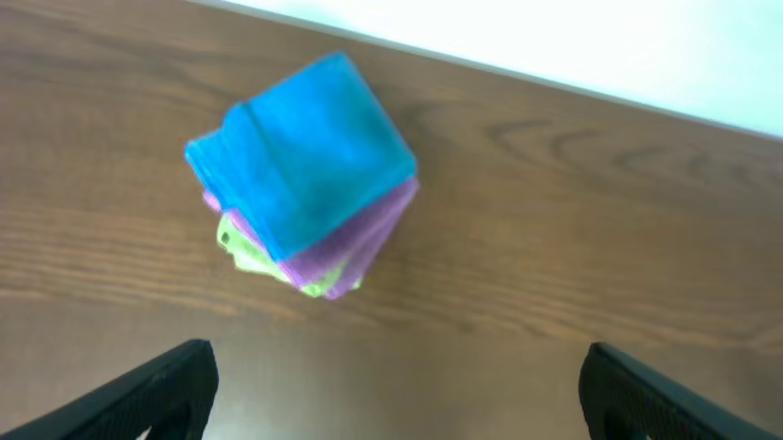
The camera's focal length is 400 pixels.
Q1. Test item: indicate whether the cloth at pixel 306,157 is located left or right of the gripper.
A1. left

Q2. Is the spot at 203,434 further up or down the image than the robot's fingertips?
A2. down

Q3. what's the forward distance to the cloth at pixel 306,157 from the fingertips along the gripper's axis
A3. 9.3 inches

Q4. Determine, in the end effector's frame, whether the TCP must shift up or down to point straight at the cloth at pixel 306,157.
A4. down

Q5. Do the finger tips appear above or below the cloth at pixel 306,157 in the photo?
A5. below

